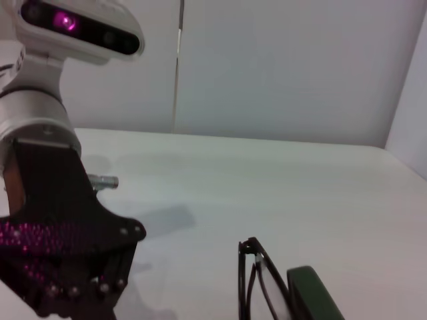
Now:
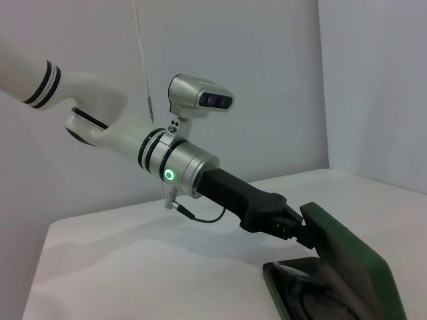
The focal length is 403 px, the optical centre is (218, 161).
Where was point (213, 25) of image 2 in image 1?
out of view
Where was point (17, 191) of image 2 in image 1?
out of view
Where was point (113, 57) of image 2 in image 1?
out of view
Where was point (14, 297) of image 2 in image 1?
out of view
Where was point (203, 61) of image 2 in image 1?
out of view
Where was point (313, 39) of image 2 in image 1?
out of view
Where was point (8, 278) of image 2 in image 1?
out of view
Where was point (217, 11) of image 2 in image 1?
out of view
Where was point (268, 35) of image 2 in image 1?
out of view
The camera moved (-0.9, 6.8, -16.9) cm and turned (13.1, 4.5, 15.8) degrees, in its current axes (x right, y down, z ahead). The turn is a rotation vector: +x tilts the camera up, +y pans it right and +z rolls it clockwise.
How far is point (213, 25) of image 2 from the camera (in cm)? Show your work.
Match in image 1: out of view, so can't triangulate
Depth ≈ 78.5 cm
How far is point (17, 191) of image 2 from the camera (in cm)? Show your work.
Match in image 1: out of view, so can't triangulate
Depth ≈ 73.6 cm
